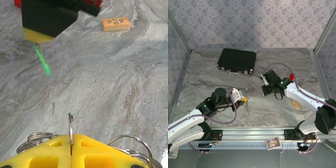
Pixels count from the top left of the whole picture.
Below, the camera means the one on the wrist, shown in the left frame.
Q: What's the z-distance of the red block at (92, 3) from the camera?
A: 6.3 inches
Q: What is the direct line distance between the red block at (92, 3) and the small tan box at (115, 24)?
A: 11.1 inches
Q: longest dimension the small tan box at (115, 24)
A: 2.5 inches
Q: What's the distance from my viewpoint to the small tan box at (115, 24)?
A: 16.7 inches
